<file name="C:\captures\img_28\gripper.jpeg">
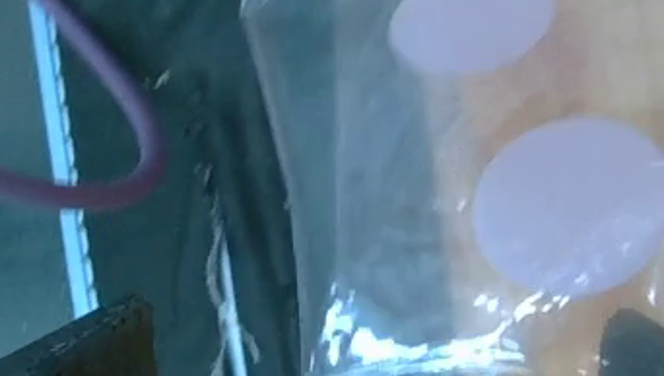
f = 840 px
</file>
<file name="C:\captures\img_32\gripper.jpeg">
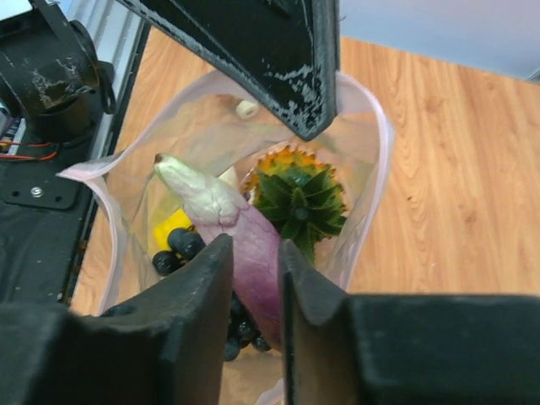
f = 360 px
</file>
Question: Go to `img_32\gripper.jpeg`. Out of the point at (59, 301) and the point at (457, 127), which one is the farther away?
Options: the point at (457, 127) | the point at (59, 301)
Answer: the point at (457, 127)

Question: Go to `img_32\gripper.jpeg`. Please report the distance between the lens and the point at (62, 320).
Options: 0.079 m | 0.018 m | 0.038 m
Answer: 0.038 m

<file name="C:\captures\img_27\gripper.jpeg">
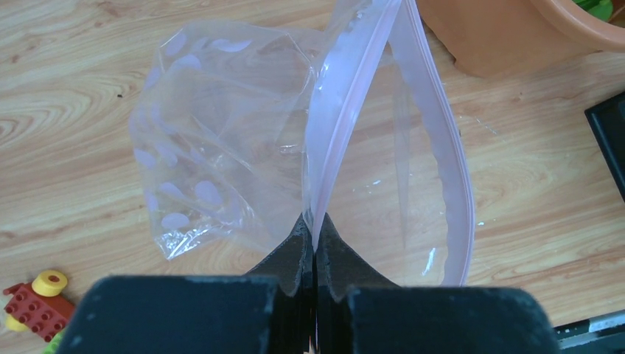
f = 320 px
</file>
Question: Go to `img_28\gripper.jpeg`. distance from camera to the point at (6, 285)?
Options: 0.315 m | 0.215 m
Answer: 0.315 m

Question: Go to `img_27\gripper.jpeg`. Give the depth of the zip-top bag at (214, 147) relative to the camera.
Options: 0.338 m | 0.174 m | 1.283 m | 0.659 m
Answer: 0.338 m

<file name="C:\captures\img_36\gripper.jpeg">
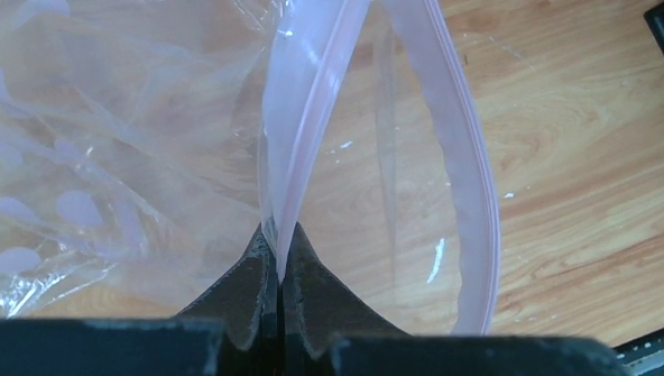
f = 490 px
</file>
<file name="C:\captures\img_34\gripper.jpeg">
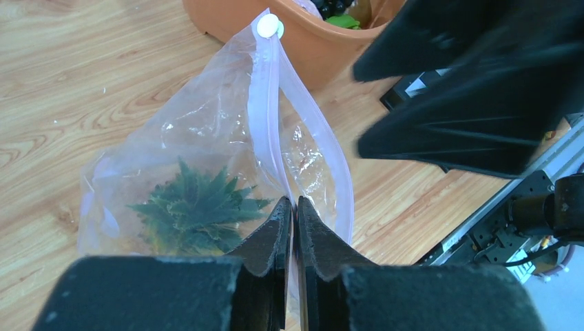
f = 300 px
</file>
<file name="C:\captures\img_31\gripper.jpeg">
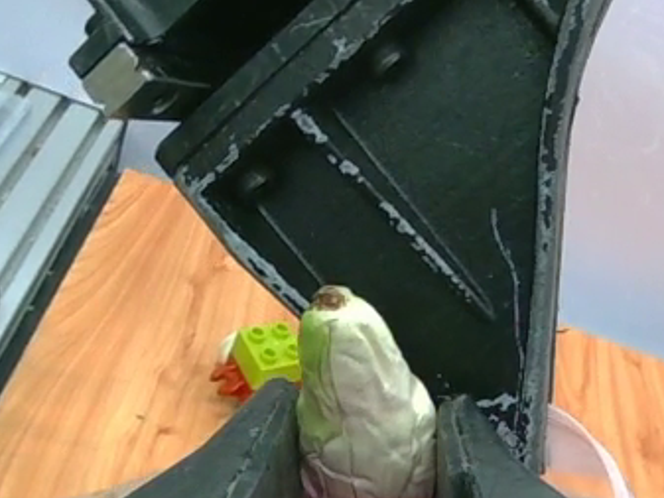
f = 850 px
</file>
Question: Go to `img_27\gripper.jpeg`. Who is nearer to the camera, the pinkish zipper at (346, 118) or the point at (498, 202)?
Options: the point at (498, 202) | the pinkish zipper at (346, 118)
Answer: the pinkish zipper at (346, 118)

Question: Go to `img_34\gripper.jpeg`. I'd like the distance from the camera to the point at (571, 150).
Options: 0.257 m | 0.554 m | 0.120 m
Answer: 0.554 m

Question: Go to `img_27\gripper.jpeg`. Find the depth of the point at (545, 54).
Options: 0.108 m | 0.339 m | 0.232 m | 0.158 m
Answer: 0.232 m

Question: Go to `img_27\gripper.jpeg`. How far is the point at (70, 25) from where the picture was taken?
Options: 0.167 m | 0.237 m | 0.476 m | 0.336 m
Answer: 0.336 m

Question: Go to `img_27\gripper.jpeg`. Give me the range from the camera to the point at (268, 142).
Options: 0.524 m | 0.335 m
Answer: 0.335 m

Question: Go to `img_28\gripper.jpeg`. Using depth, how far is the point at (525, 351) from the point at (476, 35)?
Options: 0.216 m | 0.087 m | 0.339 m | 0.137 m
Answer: 0.087 m

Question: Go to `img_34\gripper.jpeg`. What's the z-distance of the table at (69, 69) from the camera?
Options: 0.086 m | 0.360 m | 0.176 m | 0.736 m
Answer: 0.360 m

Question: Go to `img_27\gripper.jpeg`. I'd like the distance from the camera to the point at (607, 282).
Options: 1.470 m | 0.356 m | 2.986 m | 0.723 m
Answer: 0.356 m

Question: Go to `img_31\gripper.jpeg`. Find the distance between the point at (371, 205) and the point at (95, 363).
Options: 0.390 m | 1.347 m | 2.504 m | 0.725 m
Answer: 0.390 m

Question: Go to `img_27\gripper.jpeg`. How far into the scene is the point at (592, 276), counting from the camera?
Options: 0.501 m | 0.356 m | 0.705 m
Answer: 0.356 m

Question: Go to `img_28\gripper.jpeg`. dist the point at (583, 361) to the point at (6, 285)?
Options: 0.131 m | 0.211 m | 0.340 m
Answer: 0.211 m

